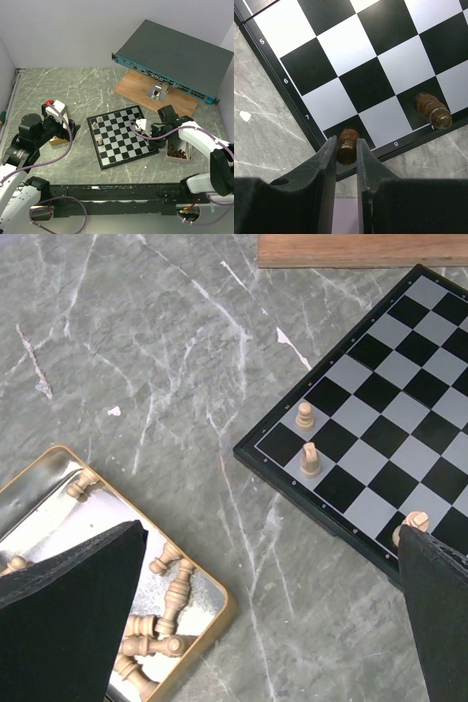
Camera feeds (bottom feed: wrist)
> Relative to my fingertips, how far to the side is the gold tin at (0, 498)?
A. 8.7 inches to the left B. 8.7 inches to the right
A.
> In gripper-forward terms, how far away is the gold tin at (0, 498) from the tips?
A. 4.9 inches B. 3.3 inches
A.
